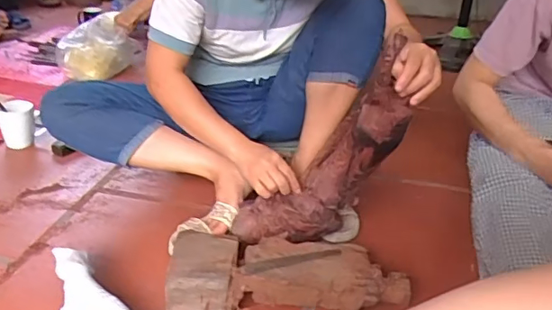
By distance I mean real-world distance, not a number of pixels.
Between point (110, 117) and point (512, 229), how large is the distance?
74.6 centimetres

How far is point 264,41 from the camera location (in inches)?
40.90

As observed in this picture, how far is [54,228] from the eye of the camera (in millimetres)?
1007

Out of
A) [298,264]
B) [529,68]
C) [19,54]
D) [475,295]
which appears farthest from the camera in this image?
[19,54]

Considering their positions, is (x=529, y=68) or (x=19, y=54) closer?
(x=529, y=68)

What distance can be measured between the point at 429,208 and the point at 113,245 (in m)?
0.667

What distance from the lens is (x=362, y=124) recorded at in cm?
82.8

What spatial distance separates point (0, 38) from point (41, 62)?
14.29 inches

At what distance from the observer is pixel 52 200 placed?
42.96 inches

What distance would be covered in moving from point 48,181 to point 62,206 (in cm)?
12.6

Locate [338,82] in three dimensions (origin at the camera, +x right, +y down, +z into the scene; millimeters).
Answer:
(120, -140, 1013)

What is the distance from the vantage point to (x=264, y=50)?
1034 mm

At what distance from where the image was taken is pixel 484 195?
0.943 metres

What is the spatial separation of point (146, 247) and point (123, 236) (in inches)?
2.33

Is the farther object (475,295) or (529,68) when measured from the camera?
(529,68)

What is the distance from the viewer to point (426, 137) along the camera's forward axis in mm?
1482

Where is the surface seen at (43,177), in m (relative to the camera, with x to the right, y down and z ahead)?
(-0.527, 0.052, 1.180)

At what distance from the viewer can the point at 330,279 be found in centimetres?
80.7

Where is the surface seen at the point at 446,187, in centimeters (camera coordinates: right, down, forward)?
(40.0, 7.7, 124.5)

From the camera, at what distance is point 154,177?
46.87 inches

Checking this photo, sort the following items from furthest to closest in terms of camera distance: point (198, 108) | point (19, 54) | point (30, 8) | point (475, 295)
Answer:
point (30, 8), point (19, 54), point (198, 108), point (475, 295)

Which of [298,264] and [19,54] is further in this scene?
[19,54]

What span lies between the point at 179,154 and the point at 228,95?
177 millimetres
